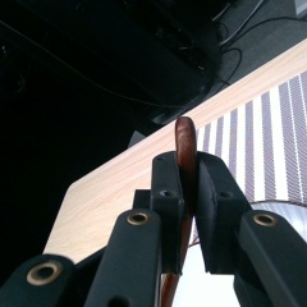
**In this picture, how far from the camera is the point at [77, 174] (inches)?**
It's about 57.3 in away.

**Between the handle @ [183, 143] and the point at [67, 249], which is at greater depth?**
I'd go with the point at [67, 249].

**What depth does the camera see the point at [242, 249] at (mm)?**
I'd estimate 67 mm.

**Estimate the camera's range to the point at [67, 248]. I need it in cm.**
Maybe 58.4 cm.

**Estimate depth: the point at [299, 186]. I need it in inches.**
9.4 in or so.

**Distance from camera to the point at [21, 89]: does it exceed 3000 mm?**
no

